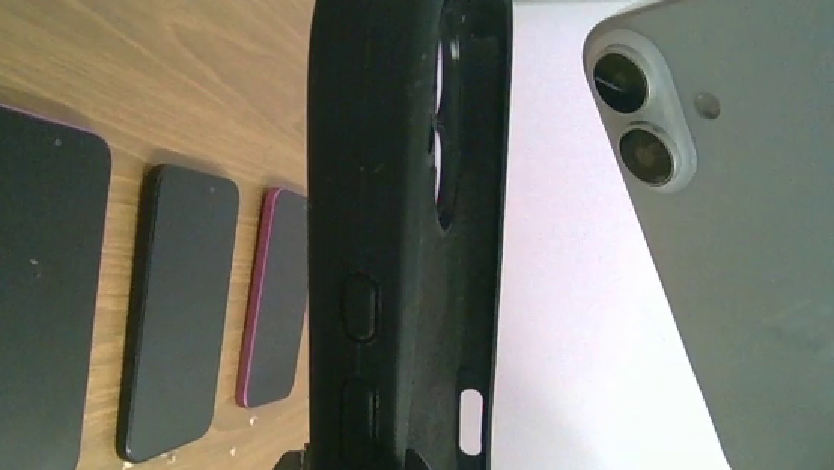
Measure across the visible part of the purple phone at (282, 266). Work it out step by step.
Real size: about 14.6 cm
Edge pixels: (263, 405), (293, 191)
Apparent size = sqrt((293 - 263)^2 + (405 - 191)^2) = 216 px
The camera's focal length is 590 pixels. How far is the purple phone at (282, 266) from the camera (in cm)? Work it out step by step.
Depth = focal length * real size / apparent size = 590 * 14.6 / 216 = 39.9 cm
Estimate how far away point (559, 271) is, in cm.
70.5
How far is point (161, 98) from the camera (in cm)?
28.0
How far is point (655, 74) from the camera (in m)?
0.12
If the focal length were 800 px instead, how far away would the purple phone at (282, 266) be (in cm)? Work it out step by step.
Depth = focal length * real size / apparent size = 800 * 14.6 / 216 = 54.1 cm
